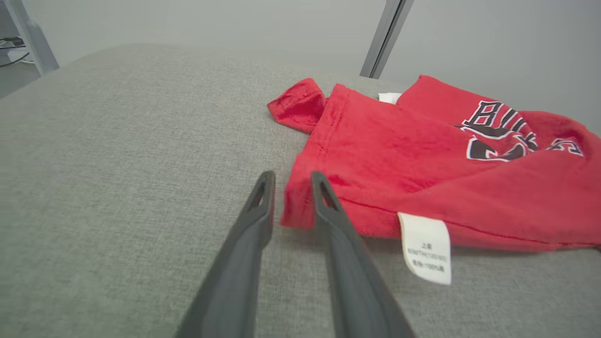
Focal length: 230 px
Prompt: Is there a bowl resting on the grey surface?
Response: No, there is no bowl.

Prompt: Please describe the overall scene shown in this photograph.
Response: A red fabric item with black and white printed lettering lies loosely crumpled on a grey surface, with a white tag showing at its near edge. Two dark gripper fingers extend into view from the bottom of the image. A pale wall or panel and metallic-looking posts are visible in the background.

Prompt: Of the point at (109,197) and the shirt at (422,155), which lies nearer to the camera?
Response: The point at (109,197)

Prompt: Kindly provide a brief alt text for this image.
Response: A robotic gripper is positioned before a crumpled red cloth item on a grey surface.

